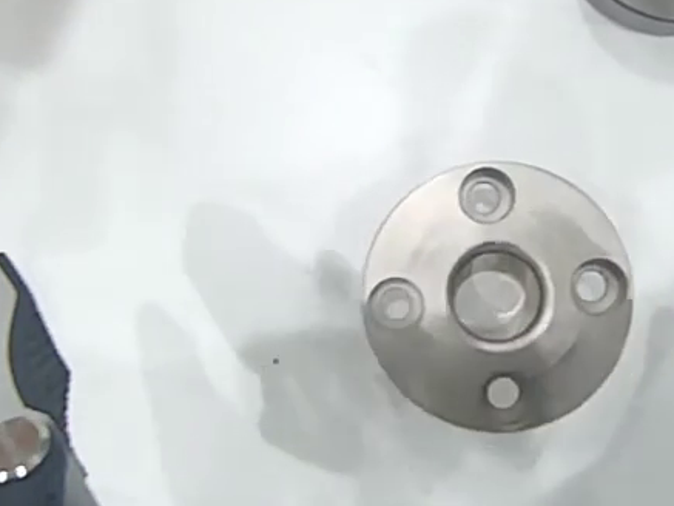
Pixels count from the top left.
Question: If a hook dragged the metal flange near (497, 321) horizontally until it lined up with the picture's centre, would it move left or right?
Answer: left

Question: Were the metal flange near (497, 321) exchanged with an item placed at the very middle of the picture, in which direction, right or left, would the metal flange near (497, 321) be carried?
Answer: left

